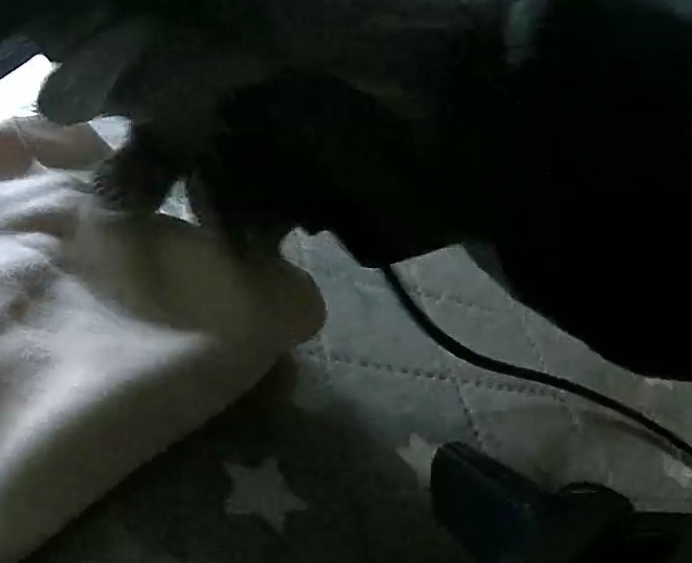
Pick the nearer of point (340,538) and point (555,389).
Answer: Going with point (340,538).
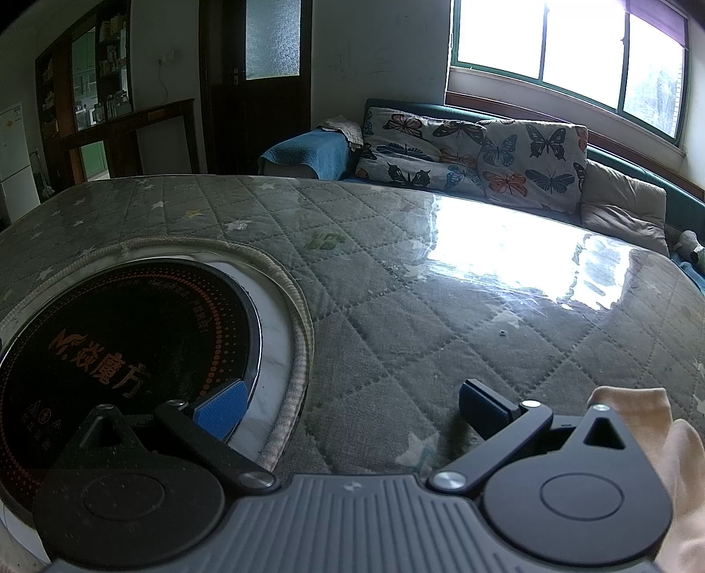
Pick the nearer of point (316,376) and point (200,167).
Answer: Going with point (316,376).
